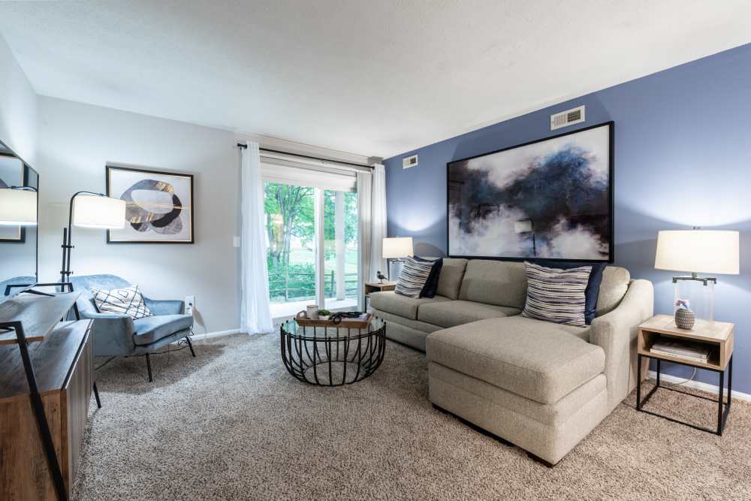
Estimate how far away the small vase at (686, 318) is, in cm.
201.0
